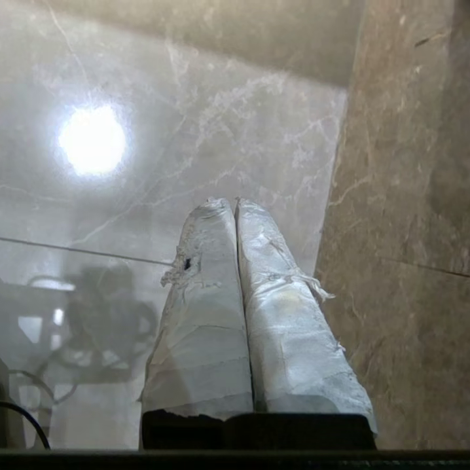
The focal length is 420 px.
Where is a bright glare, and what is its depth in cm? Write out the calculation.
Pixel: (91, 139)
Edges: (76, 110), (109, 171)
Size in the image = sqrt((109 - 76)^2 + (171 - 110)^2) = 69 px
Actual size: about 9.9 cm
Depth = focal length * actual size / size in the image = 420 * 9.9 / 69 = 60.3 cm
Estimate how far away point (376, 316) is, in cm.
56.7
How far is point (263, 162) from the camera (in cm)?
68.2
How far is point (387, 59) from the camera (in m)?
0.622
